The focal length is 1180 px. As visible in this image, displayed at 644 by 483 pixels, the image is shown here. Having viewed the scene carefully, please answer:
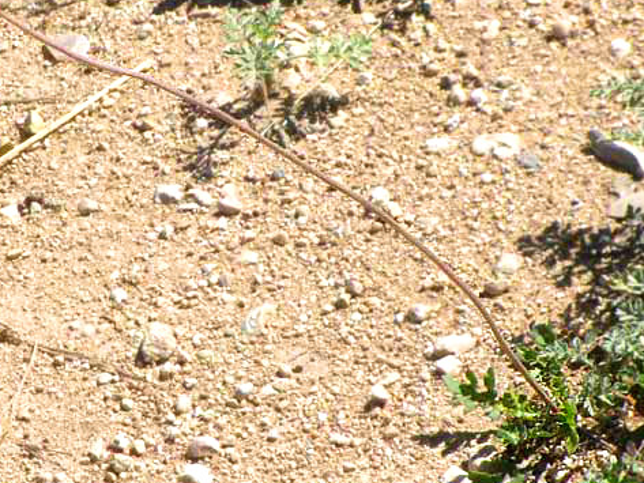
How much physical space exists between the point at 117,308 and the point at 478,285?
0.92m

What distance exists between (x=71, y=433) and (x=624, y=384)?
132 centimetres

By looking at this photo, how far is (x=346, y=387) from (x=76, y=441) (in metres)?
0.67

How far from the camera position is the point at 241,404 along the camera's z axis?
2.89 metres

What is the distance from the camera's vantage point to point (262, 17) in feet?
10.9

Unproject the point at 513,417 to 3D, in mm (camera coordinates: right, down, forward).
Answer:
(437, 400, 2726)

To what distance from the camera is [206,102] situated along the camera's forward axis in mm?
3337

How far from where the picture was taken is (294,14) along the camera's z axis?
350 cm

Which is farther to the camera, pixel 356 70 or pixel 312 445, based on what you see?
pixel 356 70

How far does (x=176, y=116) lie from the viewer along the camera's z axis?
3.35 m

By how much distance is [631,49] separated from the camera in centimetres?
328

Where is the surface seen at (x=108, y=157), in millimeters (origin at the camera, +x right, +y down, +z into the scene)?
(-601, -237, 3300)

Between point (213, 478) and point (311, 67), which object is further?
point (311, 67)

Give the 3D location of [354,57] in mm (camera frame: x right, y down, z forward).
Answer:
(90, -508, 3256)

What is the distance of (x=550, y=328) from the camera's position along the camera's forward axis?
2.82 meters

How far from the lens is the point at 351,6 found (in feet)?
11.5

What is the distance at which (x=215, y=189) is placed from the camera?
3194 millimetres

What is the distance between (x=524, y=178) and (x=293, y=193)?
61cm

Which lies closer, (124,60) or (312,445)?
(312,445)

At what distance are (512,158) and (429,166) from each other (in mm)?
220

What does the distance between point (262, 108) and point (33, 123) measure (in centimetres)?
66
